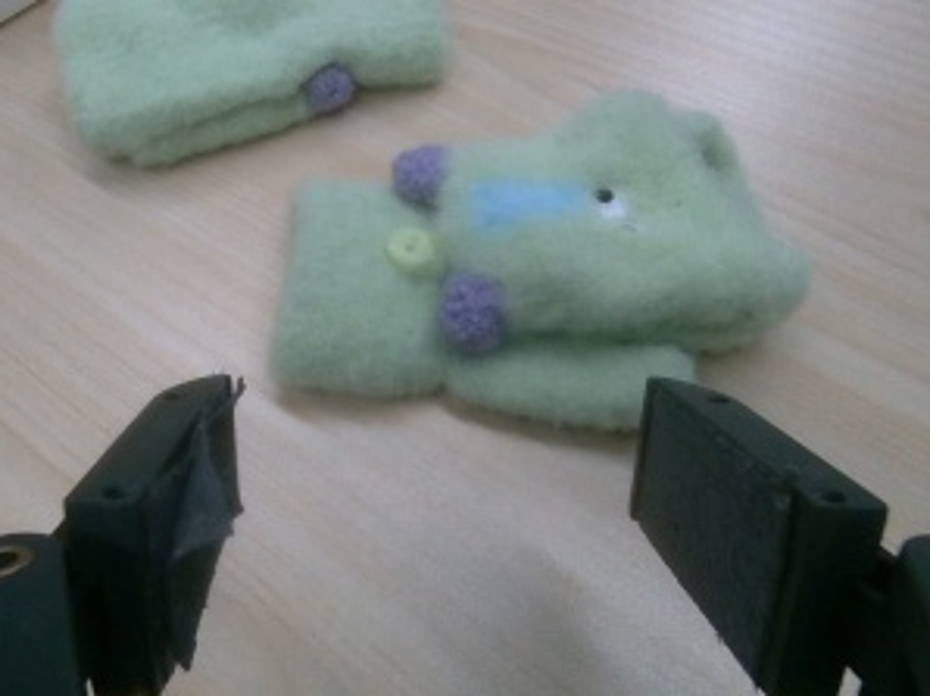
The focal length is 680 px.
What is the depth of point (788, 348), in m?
0.151
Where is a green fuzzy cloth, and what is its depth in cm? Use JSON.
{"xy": [188, 70], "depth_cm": 18.7}
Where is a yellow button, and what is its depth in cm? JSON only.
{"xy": [413, 254], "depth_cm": 15.1}
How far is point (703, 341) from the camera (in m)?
0.141
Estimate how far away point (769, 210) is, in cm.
17.1
